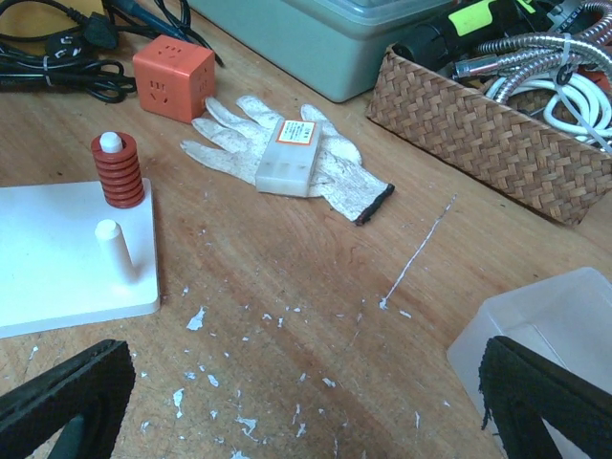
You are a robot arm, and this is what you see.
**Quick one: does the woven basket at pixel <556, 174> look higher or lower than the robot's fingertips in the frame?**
higher

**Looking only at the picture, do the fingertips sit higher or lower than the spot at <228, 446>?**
higher

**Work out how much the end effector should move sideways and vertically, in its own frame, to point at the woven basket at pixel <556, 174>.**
right: 23.8 cm; down: 4.1 cm

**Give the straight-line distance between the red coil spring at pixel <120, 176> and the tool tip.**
22.7 cm

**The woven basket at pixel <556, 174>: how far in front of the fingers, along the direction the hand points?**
27.3 cm

